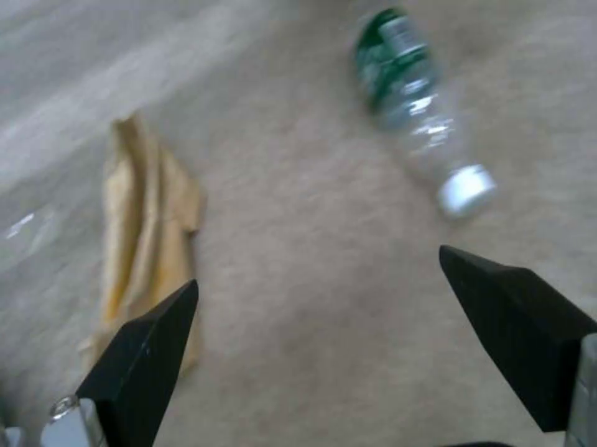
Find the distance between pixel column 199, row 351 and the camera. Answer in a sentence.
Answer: Pixel column 199, row 351 sits 10 in from the camera.
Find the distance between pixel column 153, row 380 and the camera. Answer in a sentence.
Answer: Pixel column 153, row 380 sits 4 in from the camera.
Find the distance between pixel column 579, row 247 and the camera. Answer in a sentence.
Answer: Pixel column 579, row 247 sits 9 in from the camera.
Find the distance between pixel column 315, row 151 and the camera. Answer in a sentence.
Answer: Pixel column 315, row 151 sits 12 in from the camera.
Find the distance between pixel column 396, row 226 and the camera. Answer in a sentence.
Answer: Pixel column 396, row 226 sits 10 in from the camera.
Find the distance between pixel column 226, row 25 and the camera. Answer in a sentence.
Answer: Pixel column 226, row 25 sits 16 in from the camera.
